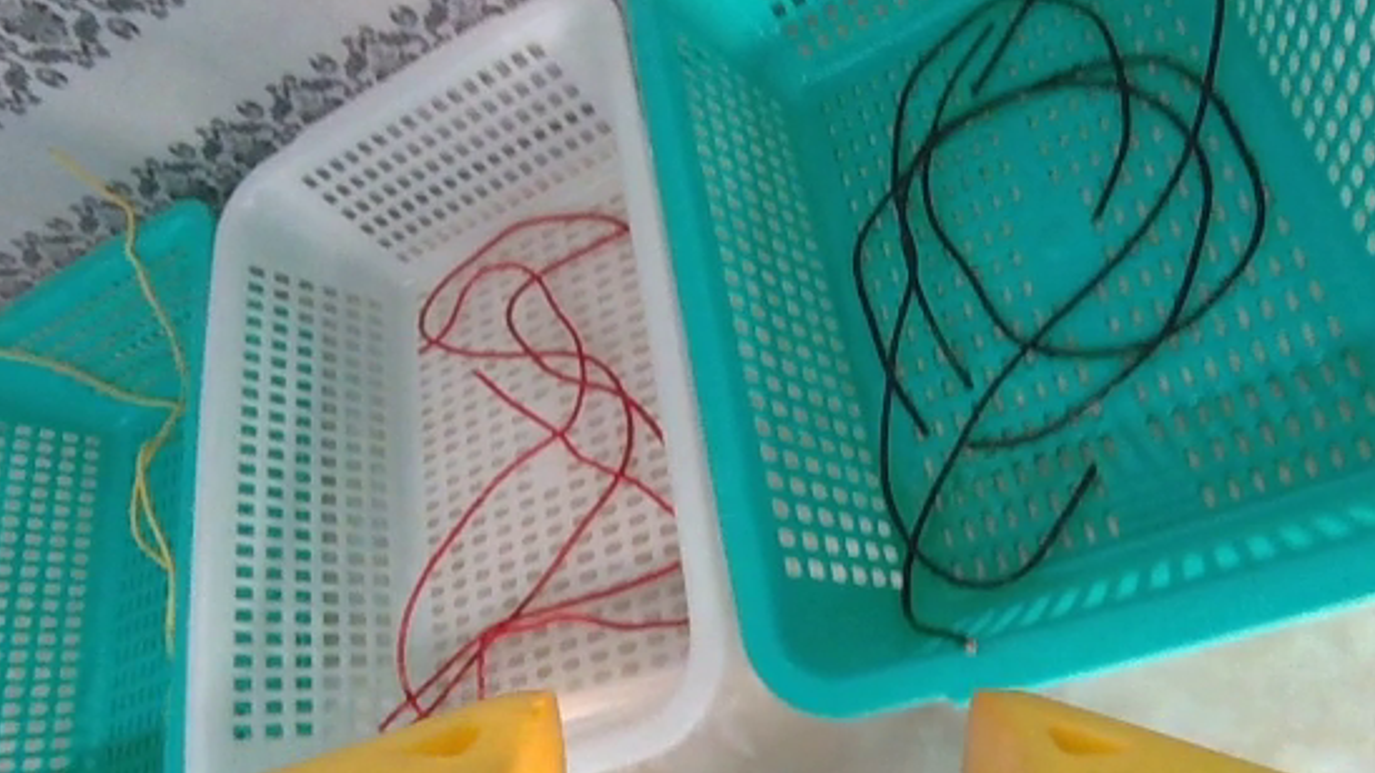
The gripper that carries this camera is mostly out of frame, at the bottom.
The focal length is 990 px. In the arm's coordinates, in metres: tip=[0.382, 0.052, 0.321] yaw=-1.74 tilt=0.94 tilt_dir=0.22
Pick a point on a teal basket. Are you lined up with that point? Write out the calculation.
Teal basket: pixel (1346, 432)
Spot straight below the gripper: (1164, 766)
Offset right in the image ≈ 0.079 m
Offset up in the image ≈ 0.109 m
Image right, in the arm's axes = (cos(yaw), sin(yaw)) = (cos(-1.74), sin(-1.74)) = (-0.168, -0.986)
Image up, in the arm's axes = (-sin(yaw), cos(yaw)) = (0.986, -0.168)
Move = offset right × image right + offset up × image up = 0.079 × (-0.168, -0.986) + 0.109 × (0.986, -0.168) = (0.094, -0.096) m
Goal = tip + move = (0.382, 0.052) + (0.094, -0.096) = (0.476, -0.044) m
Length of the move = √(0.094² + (-0.096)²) = 0.134 m
Lined up (within 0.02 m)? 0.134 ≥ 0.02, so no
